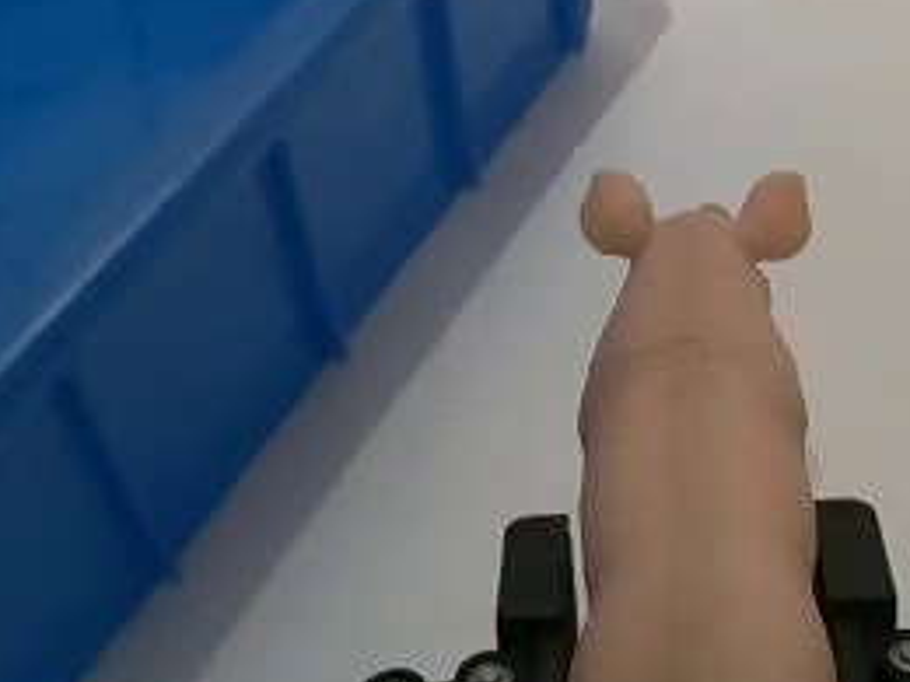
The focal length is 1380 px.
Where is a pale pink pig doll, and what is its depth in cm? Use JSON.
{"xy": [694, 417], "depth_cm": 16.4}
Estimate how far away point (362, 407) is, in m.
0.240
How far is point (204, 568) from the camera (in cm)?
21.7
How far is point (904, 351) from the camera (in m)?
0.250
